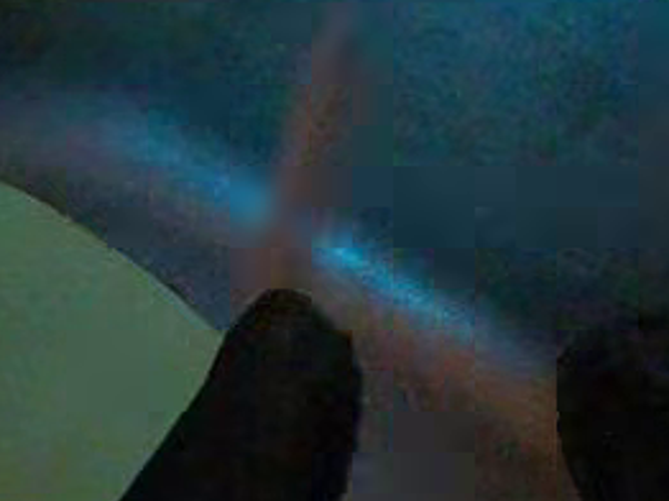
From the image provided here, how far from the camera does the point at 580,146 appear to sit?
0.349m

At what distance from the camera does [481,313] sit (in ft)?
1.279

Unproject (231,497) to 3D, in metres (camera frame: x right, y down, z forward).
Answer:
(-0.007, 0.017, 0.069)

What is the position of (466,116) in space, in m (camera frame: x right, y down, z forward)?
(0.048, -0.048, 0.361)

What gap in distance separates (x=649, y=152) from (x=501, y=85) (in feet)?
0.181

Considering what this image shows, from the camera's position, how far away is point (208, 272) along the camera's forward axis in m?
0.395

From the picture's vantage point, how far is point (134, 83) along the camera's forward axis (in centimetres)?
38.9

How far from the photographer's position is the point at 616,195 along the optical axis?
13.76 inches

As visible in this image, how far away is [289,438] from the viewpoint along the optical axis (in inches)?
3.04

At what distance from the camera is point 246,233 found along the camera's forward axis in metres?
0.401

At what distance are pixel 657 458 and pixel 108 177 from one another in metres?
0.341

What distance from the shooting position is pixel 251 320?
95mm

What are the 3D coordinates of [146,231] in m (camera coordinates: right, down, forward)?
(-0.070, -0.008, 0.395)

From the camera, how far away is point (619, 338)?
0.306ft
